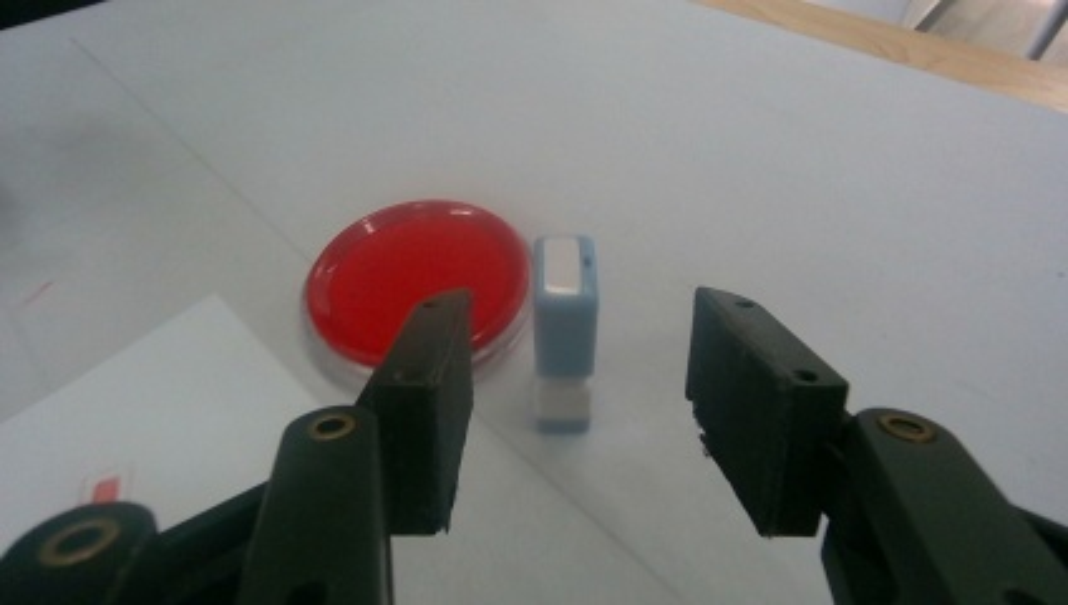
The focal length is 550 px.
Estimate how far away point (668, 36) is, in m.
0.33
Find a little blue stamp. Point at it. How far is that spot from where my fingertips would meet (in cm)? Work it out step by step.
Where the fingertips would meet: pixel (576, 333), depth: about 11.2 cm
Little blue stamp: pixel (565, 331), depth: about 13.3 cm
Forward = object depth - fingertip depth = 13.3 - 11.2 = 2.1 cm
Right of the fingertips: about -0.1 cm
Down from the fingertips: about 0.1 cm
Straight-line distance = sqrt(forward^2 + right^2 + down^2) = sqrt(2.1^2 + (-0.1)^2 + 0.1^2) = 2.1 cm
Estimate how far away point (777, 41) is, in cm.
31.6
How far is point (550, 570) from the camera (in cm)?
13.8
